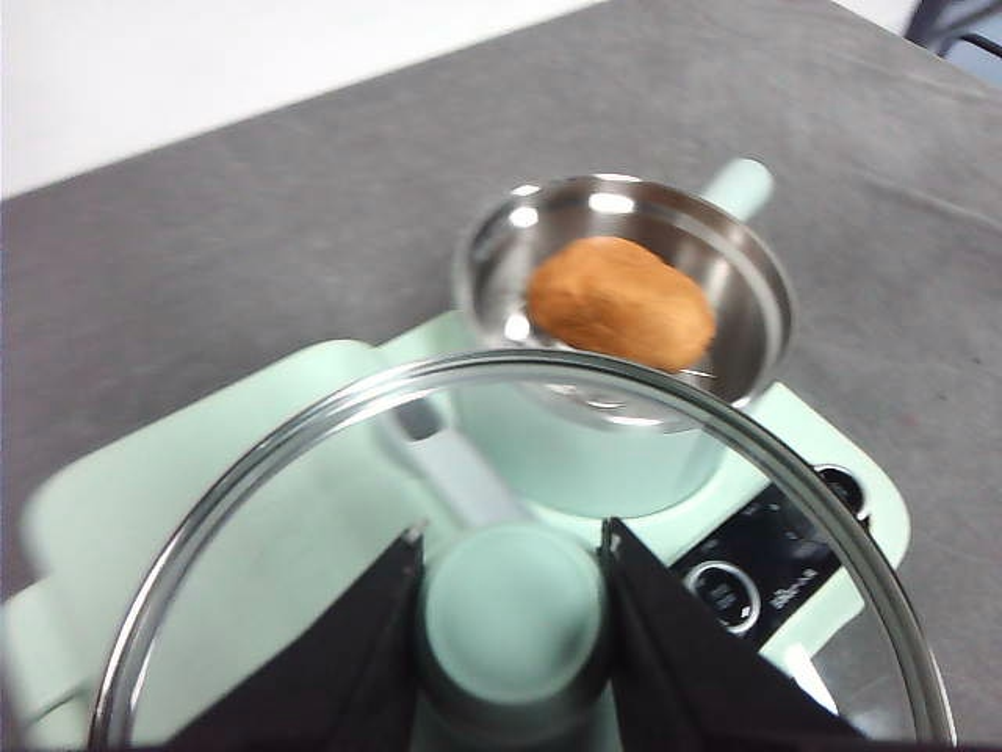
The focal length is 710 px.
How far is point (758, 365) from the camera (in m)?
0.33
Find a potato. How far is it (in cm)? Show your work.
Location: (622, 301)
Edge pixels: (532, 276), (715, 323)
Apparent size = sqrt((715 - 532)**2 + (323 - 276)**2) = 189 px
True size ~ 9.1 cm
Depth = focal length * true size / apparent size = 710 * 9.1 / 189 = 34.2 cm
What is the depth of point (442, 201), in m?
0.56
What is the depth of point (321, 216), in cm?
53.5
